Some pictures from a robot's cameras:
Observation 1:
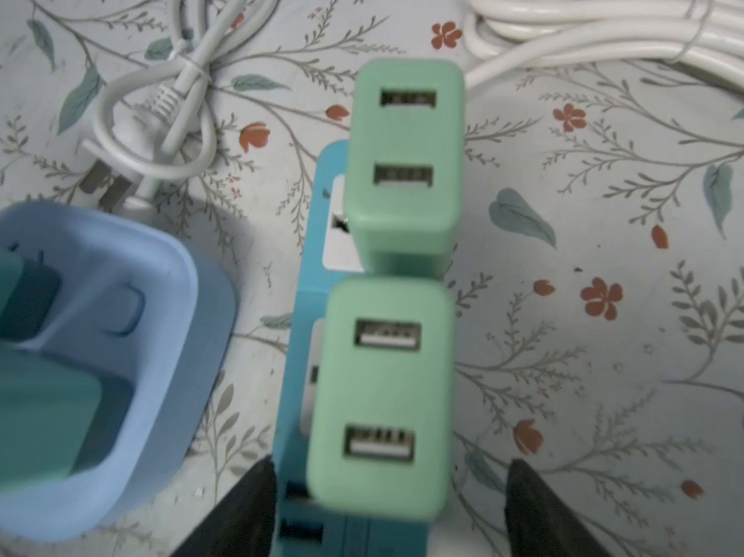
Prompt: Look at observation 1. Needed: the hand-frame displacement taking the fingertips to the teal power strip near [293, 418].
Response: 2.8cm left / 0.8cm up / 1.3cm forward

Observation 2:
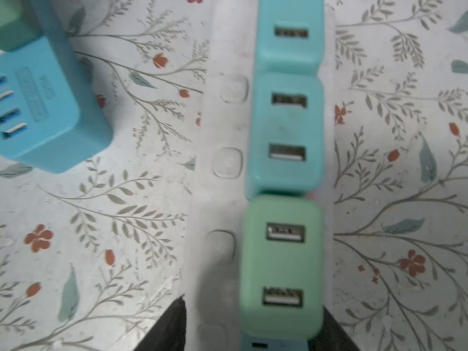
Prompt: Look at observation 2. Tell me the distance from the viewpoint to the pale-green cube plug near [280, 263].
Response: 6.7cm

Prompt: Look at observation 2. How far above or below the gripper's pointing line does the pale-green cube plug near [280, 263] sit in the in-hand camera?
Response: 3.8cm up

